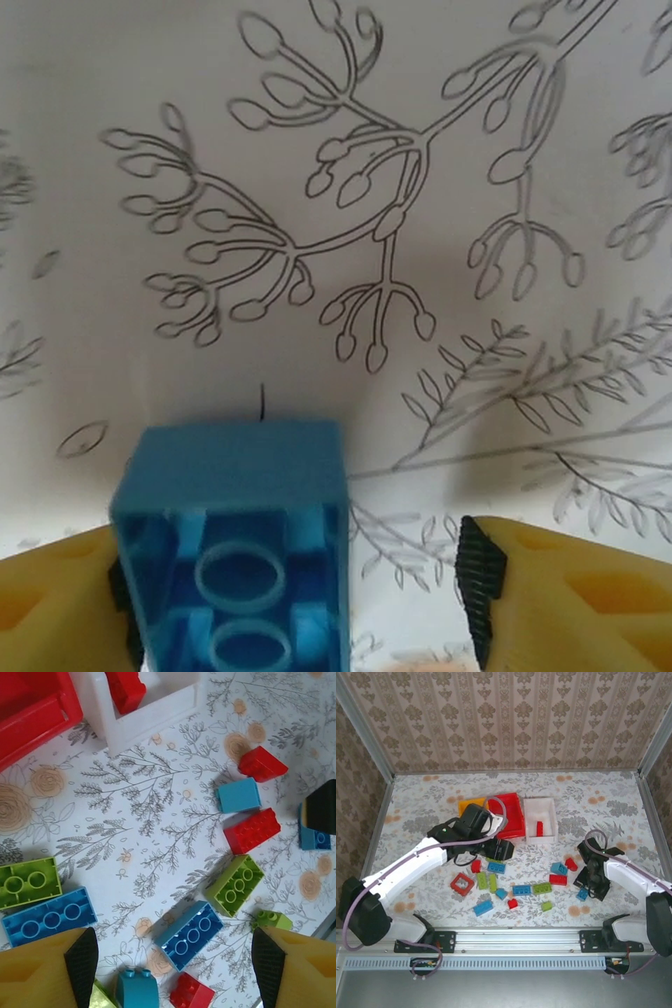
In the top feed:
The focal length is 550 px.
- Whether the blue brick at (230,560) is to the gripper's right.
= no
